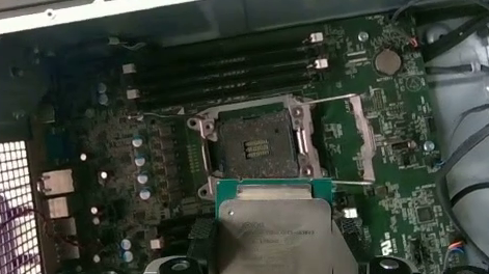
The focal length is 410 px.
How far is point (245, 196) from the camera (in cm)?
15.9
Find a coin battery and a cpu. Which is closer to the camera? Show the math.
Coin battery: pixel (388, 61), depth ≈ 32.5 cm
Cpu: pixel (273, 249), depth ≈ 15.6 cm
Comparison: 15.6 < 32.5
Closer: cpu
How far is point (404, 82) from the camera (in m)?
0.329
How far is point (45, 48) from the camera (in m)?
0.271
